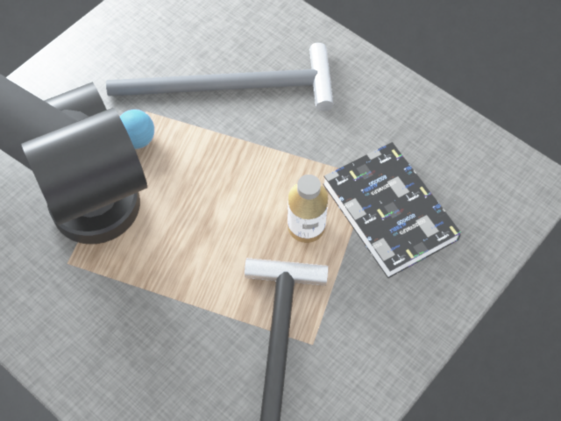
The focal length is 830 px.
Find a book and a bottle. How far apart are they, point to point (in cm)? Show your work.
Book: at (391, 209), depth: about 115.6 cm
Bottle: at (307, 210), depth: about 108.3 cm
Difference in the image plane: about 11.9 cm
Depth difference = 115.6 - 108.3 = 7.3 cm
Distance = sqrt(difference in the image plane^2 + depth difference^2) = sqrt(11.9^2 + 7.3^2) = 14.0 cm
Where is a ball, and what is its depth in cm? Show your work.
Position in the image: (138, 127)
Opposite edges: (132, 110), (147, 143)
Apparent span = sqrt((147 - 132)^2 + (143 - 110)^2) = 36 px
Physical span: about 5.2 cm
Distance = focal length * physical span / apparent span = 830 * 5.2 / 36 = 119.9 cm
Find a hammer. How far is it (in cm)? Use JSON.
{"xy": [280, 322], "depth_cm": 107.4}
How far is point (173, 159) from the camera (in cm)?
122.3
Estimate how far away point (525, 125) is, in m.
2.27
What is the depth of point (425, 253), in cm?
113.7
